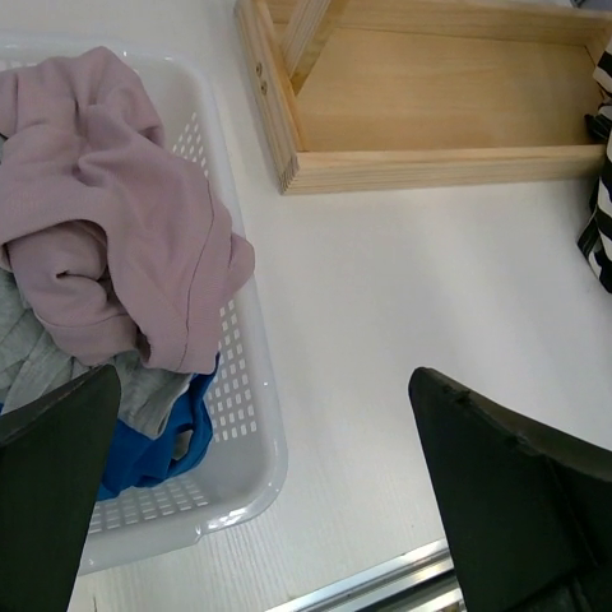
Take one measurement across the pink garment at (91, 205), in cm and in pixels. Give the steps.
Real size ≈ 21.3 cm
Edges: (2, 73), (204, 372)
Apparent size = √((204 − 2)² + (372 − 73)²) = 361 px
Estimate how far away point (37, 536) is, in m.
0.095
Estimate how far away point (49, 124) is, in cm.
28.8
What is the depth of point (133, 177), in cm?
28.2
